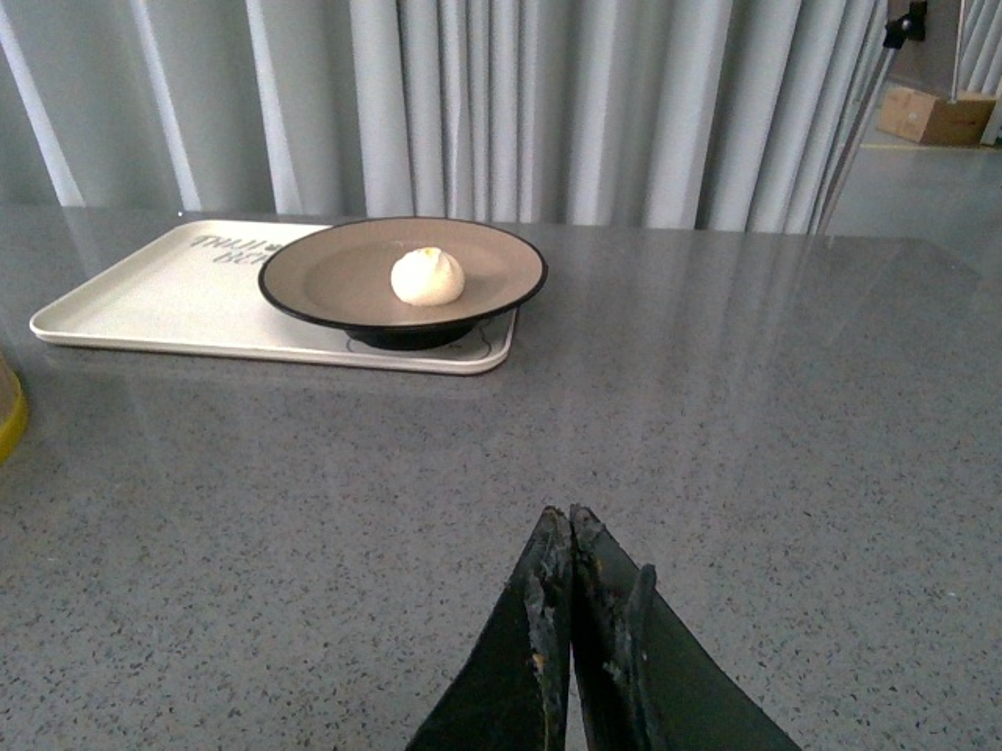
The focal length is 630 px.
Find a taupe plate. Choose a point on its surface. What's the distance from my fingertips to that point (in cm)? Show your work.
Where the fingertips would meet: pixel (550, 523), depth ≈ 10.0 cm
Taupe plate: pixel (329, 277), depth ≈ 52.6 cm
Forward = object depth − fingertip depth = 52.6 − 10.0 = 42.6 cm
Right of the fingertips ≈ -15.3 cm
Down from the fingertips ≈ -11.2 cm
Distance = √(forward² + right² + down²) = √(42.6² + (-15.3)² + (-11.2)²) = 46.6 cm
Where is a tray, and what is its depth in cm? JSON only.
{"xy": [182, 296], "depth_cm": 54.6}
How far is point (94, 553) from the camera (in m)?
0.302
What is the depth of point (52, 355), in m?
0.461
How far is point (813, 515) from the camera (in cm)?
33.6
